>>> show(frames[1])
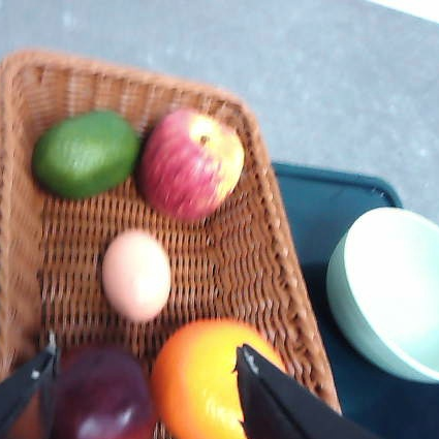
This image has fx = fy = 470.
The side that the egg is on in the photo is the left.
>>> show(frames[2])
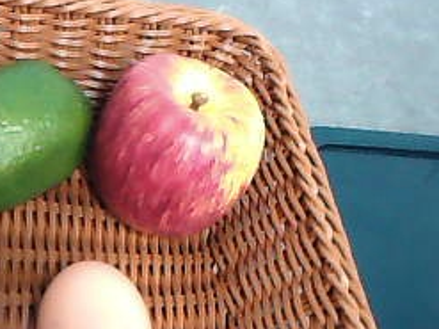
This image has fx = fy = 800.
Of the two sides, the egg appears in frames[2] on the left.
